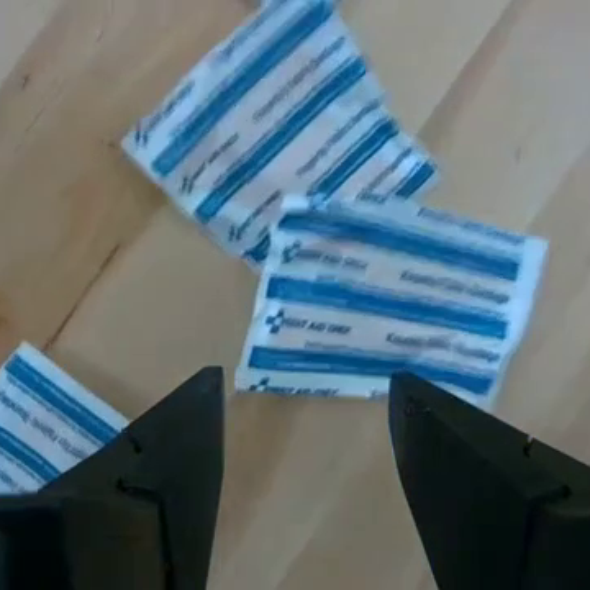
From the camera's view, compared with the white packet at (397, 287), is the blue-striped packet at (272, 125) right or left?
left
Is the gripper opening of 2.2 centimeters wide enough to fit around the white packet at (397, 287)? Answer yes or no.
No
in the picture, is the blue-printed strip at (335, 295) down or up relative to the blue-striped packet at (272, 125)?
down
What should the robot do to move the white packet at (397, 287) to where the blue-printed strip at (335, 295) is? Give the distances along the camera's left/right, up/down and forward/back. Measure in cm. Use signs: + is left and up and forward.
[+1.8, -0.2, -0.6]
